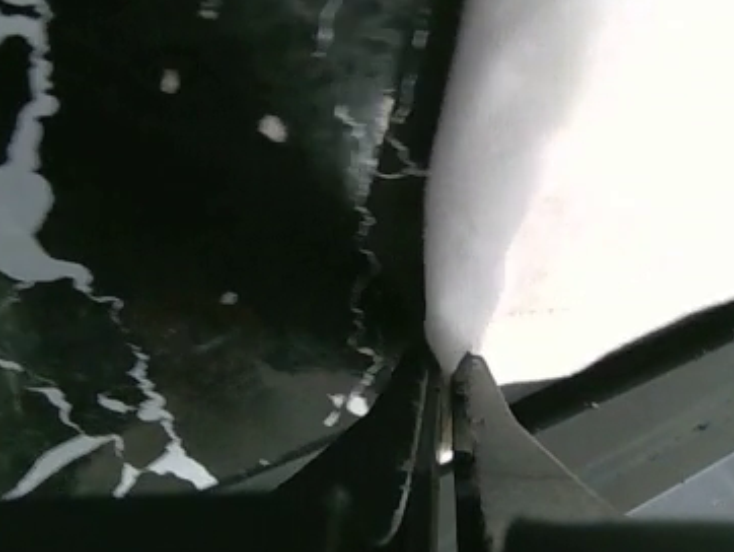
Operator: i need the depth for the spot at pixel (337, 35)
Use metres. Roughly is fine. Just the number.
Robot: 0.09
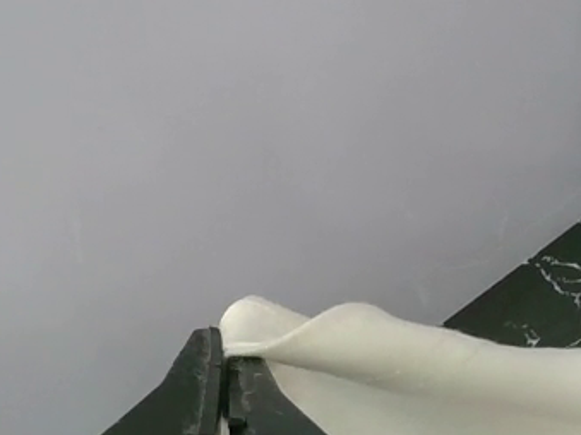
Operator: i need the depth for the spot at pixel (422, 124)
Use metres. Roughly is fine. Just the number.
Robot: 0.39
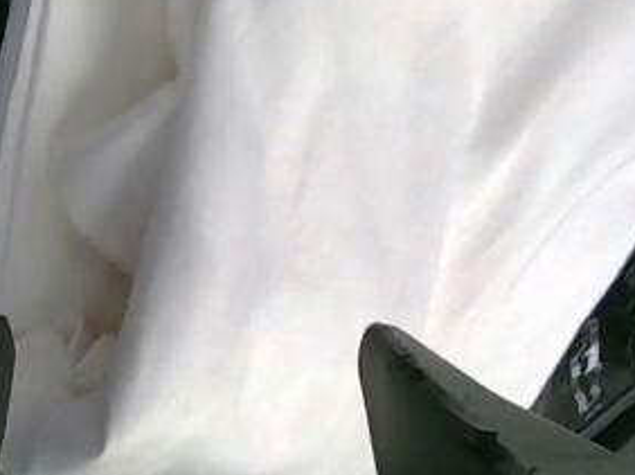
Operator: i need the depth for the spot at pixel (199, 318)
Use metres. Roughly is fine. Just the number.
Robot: 0.18
